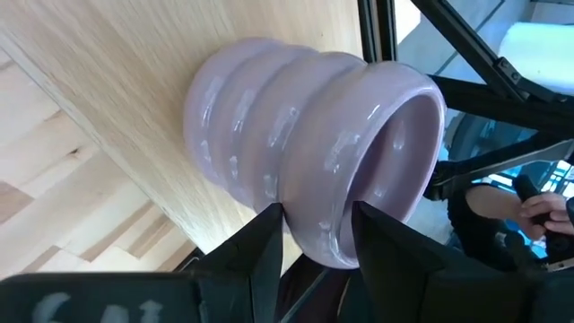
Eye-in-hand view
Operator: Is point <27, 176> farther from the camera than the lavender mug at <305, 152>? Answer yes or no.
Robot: Yes.
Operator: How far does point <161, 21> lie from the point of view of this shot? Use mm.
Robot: 132 millimeters.
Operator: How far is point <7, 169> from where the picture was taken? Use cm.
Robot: 22.8 centimeters.
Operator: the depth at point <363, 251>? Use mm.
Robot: 92 millimeters.
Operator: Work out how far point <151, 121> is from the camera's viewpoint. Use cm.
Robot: 14.6 centimeters.
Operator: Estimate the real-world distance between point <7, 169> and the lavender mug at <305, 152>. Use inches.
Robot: 10.4 inches.
